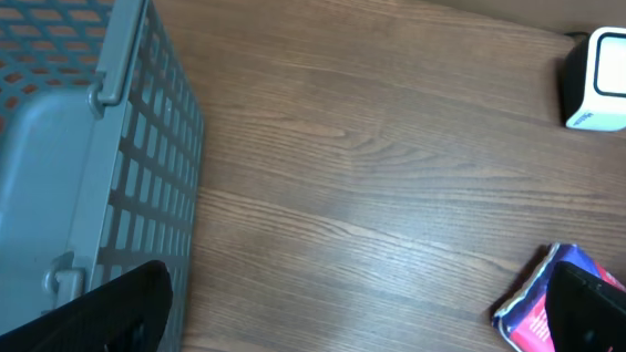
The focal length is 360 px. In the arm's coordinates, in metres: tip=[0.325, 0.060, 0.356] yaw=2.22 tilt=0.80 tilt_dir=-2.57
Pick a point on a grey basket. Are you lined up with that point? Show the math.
Grey basket: at (101, 121)
Going straight down, the gripper lands at: (325, 280)
Offset right in the image ~ -0.139 m
Offset up in the image ~ 0.087 m
Image right, in the arm's axes = (cos(yaw), sin(yaw)) = (cos(2.22), sin(2.22)) = (-0.605, 0.797)
Image up, in the arm's axes = (-sin(yaw), cos(yaw)) = (-0.797, -0.605)
Move = offset right * image right + offset up * image up = -0.139 * (-0.605, 0.797) + 0.087 * (-0.797, -0.605) = (0.015, -0.163) m
New position = tip + move = (0.325, 0.060) + (0.015, -0.163) = (0.340, -0.103) m
Length of the move = sqrt(0.015**2 + (-0.163)**2) = 0.164 m
Lined up (within 0.02 m)? 0.164 >= 0.02, so no
